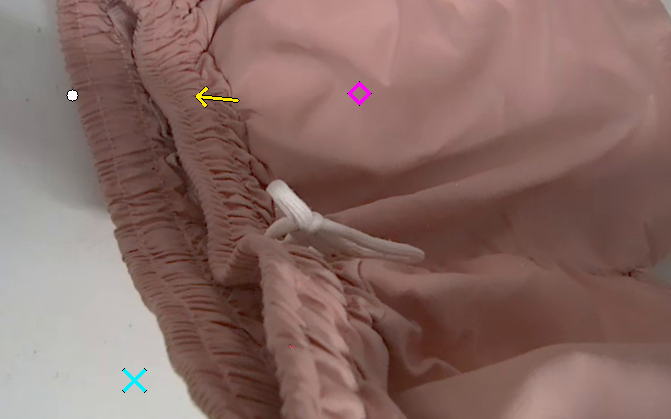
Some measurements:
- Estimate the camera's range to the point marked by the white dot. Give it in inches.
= 9.9
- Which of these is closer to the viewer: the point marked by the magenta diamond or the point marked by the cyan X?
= point marked by the cyan X
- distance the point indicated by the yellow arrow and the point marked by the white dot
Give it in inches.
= 2.4
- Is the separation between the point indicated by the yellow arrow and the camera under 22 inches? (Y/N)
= Y
